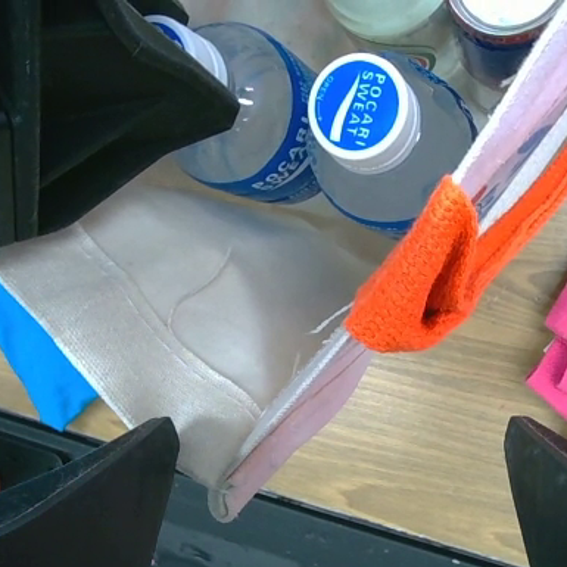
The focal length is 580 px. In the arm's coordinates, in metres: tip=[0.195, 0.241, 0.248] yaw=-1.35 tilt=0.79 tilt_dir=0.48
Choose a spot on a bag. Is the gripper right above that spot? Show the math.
Bag: pixel (215, 312)
Where the gripper would land: (446, 345)
Error right in the image ≈ -0.049 m
Error up in the image ≈ 0.030 m
Image right, in the arm's axes = (cos(yaw), sin(yaw)) = (cos(-1.35), sin(-1.35)) = (0.219, -0.976)
Image up, in the arm's axes = (-sin(yaw), cos(yaw)) = (0.976, 0.219)
Move = error right × image right + error up × image up = -0.049 × (0.219, -0.976) + 0.030 × (0.976, 0.219) = (0.019, 0.054) m
New position = tip + move = (0.195, 0.241) + (0.019, 0.054) = (0.214, 0.295) m
Length of the move = √(0.019² + 0.054²) = 0.057 m
Lined up (within 0.02 m)? 0.057 ≥ 0.02, so no
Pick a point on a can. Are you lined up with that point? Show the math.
Can: pixel (497, 30)
Where the gripper would land: (446, 345)
Error right in the image ≈ 0.036 m
Error up in the image ≈ 0.136 m
Image right, in the arm's axes = (cos(yaw), sin(yaw)) = (cos(-1.35), sin(-1.35)) = (0.219, -0.976)
Image up, in the arm's axes = (-sin(yaw), cos(yaw)) = (0.976, 0.219)
Move = error right × image right + error up × image up = 0.036 × (0.219, -0.976) + 0.136 × (0.976, 0.219) = (0.141, -0.005) m
New position = tip + move = (0.195, 0.241) + (0.141, -0.005) = (0.336, 0.236) m
Length of the move = √(0.141² + (-0.005)²) = 0.141 m
Lined up (within 0.02 m)? 0.141 ≥ 0.02, so no
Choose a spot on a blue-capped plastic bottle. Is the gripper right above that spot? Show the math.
Blue-capped plastic bottle: pixel (258, 161)
Where the gripper would land: (446, 345)
Error right in the image ≈ -0.050 m
Error up in the image ≈ 0.085 m
Image right, in the arm's axes = (cos(yaw), sin(yaw)) = (cos(-1.35), sin(-1.35)) = (0.219, -0.976)
Image up, in the arm's axes = (-sin(yaw), cos(yaw)) = (0.976, 0.219)
Move = error right × image right + error up × image up = -0.050 × (0.219, -0.976) + 0.085 × (0.976, 0.219) = (0.072, 0.067) m
New position = tip + move = (0.195, 0.241) + (0.072, 0.067) = (0.267, 0.308) m
Length of the move = √(0.072² + 0.067²) = 0.098 m
Lined up (within 0.02 m)? 0.098 ≥ 0.02, so no
